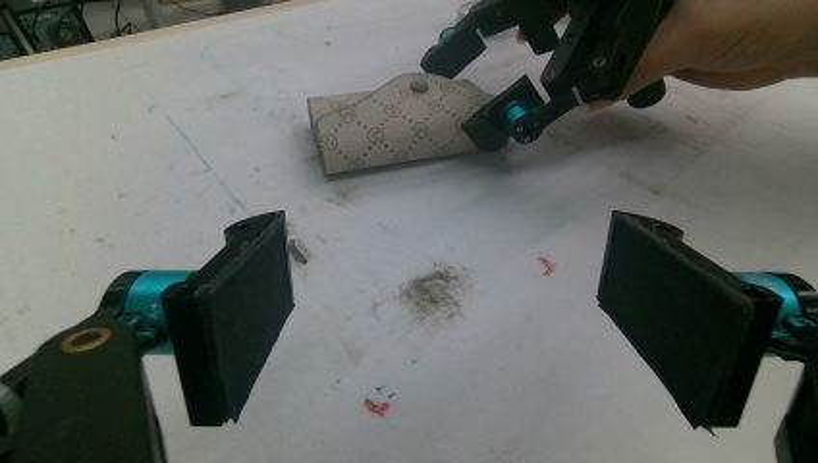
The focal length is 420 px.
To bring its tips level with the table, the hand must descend 61 mm.
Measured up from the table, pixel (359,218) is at 0 mm.
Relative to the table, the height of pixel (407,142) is 20 mm.
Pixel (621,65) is 67 mm above the table.
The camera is 147 mm above the table.
